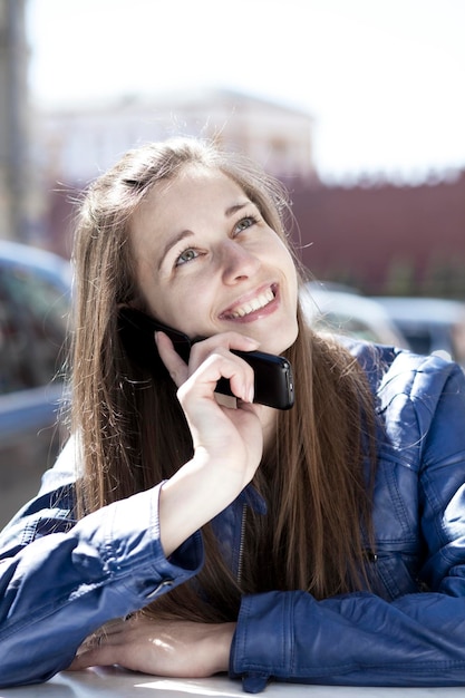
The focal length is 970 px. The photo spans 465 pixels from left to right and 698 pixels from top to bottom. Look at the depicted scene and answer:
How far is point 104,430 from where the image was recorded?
2068 mm

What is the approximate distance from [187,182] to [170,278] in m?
0.22

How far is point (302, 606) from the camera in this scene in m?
1.74

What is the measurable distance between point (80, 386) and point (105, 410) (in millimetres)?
100

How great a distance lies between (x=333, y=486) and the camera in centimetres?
205

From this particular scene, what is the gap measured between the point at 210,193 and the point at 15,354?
317 cm

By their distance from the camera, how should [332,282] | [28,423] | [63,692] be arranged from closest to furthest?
[63,692], [28,423], [332,282]

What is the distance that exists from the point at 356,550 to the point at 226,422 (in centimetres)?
41

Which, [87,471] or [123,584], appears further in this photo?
[87,471]

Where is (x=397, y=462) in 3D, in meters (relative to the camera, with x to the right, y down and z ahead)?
(0.35, 0.24, 2.03)

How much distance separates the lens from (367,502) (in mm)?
2012

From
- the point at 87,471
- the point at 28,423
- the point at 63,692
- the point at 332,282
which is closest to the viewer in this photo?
the point at 63,692

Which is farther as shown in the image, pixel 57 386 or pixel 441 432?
pixel 57 386

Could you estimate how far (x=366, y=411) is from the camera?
85.0 inches

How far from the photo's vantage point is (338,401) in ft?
7.20

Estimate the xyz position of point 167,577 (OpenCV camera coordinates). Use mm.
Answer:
(-108, 382, 1619)

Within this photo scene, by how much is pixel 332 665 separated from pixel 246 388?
1.82 ft

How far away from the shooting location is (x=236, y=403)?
2023 millimetres

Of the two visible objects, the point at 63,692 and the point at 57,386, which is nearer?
the point at 63,692

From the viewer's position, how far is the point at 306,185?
35.3 meters

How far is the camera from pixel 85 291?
7.39 ft

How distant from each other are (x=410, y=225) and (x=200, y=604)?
33617 millimetres

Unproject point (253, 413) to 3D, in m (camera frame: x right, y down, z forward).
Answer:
(0.04, 0.13, 1.97)
